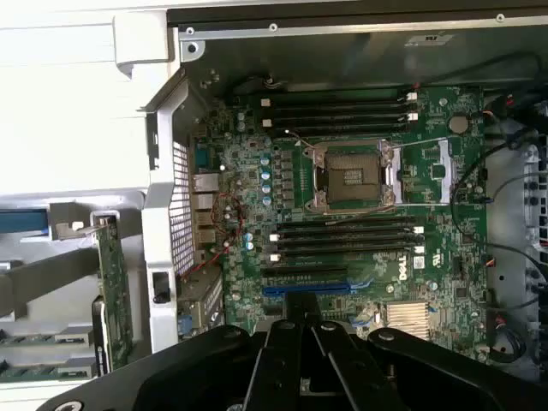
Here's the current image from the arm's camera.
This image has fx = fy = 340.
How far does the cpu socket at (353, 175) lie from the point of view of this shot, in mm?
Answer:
I'd say 354 millimetres.
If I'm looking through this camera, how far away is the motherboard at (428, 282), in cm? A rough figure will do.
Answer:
36 centimetres or so.
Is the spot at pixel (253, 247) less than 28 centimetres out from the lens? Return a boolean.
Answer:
False
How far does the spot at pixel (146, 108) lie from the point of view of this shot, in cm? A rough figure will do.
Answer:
Roughly 21 centimetres from the viewpoint.
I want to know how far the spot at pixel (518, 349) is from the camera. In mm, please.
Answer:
358 millimetres or so.
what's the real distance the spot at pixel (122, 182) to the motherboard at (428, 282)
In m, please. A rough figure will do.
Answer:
I get 0.35 metres.
